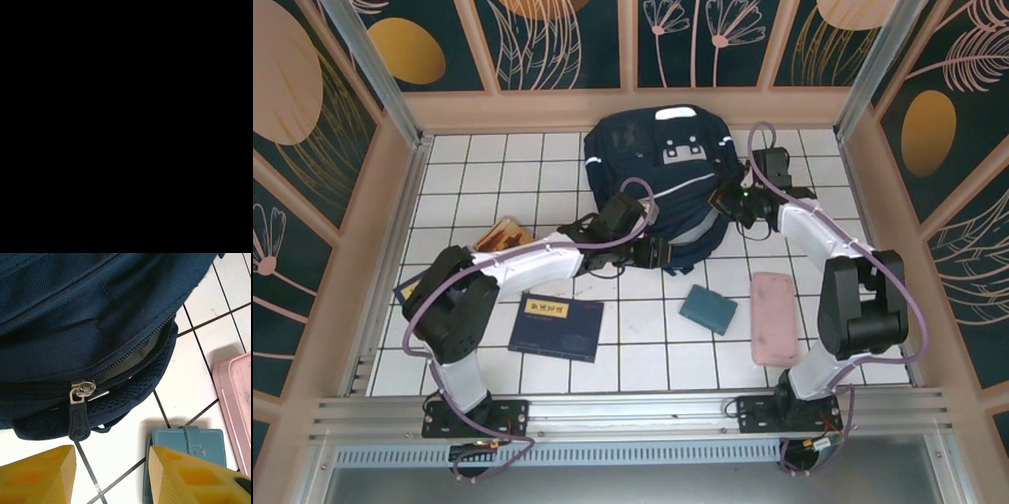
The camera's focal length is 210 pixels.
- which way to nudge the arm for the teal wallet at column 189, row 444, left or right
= right
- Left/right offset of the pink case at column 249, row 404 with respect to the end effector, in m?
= 0.177 to the right
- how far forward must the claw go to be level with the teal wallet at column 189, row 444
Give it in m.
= 0.092
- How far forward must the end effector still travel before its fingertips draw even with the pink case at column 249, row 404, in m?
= 0.153
